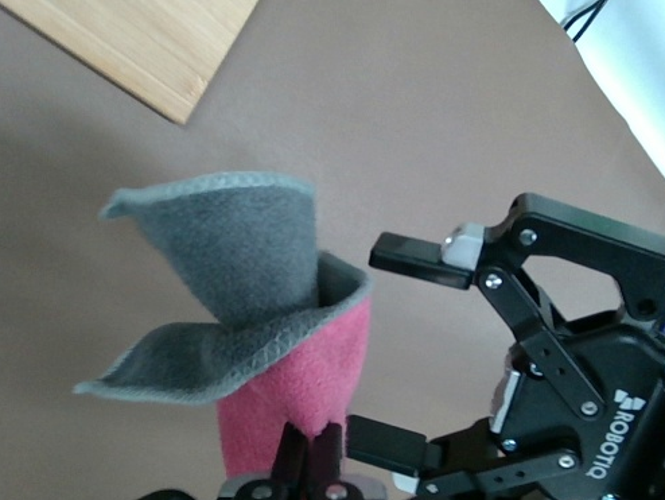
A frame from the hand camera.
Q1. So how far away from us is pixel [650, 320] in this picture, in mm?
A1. About 200 millimeters.

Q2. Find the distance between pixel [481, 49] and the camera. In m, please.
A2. 0.600 meters from the camera.

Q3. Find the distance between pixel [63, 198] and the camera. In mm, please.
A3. About 408 millimeters from the camera.

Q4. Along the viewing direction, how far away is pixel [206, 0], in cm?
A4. I'd estimate 42.7 centimeters.

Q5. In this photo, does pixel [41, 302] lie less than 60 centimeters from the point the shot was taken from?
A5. yep

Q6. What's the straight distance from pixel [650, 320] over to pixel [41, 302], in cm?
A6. Around 41.6 centimeters.

